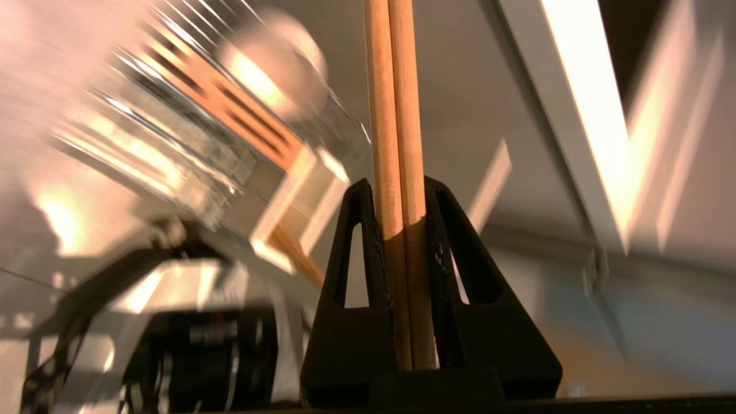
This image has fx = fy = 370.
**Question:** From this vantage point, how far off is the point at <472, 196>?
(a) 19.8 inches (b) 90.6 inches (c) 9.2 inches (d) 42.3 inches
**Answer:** (a) 19.8 inches

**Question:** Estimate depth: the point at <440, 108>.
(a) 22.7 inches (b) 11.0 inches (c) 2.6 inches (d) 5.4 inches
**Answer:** (a) 22.7 inches

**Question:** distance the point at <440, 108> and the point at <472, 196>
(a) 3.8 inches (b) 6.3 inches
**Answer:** (b) 6.3 inches

